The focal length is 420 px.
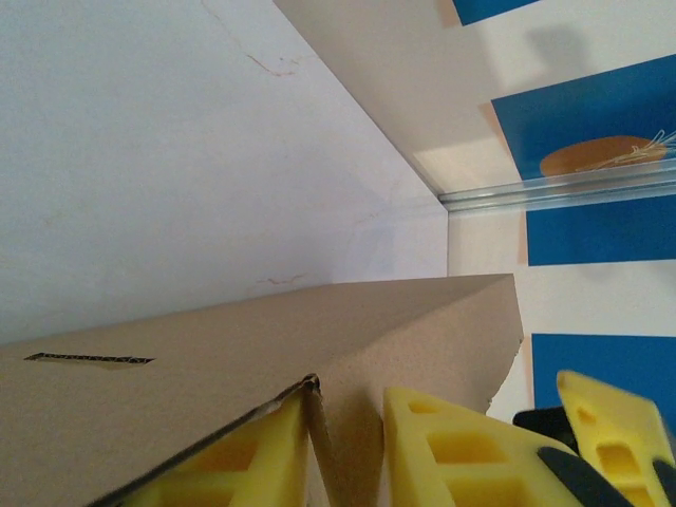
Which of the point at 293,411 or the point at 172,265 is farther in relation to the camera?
the point at 172,265

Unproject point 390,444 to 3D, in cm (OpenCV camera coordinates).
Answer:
(1.0, 3.8, 8.2)

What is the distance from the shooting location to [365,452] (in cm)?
8.6

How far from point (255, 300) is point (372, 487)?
0.21m

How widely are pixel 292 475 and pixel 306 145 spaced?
0.34 meters

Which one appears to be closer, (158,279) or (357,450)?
(357,450)

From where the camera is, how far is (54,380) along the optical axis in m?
0.10

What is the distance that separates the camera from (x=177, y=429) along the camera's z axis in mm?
64

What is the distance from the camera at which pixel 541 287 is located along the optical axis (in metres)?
0.67

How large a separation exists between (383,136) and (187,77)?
306 millimetres

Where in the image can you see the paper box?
(317,327)

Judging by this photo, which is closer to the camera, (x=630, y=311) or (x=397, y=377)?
(x=397, y=377)

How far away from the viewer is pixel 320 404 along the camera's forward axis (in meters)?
0.08

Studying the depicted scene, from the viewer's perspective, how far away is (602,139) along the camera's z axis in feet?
1.81

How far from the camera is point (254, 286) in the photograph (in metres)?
0.30

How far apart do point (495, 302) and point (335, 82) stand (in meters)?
0.29

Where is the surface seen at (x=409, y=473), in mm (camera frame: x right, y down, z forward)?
(10, 32, 60)

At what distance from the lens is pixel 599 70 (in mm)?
425
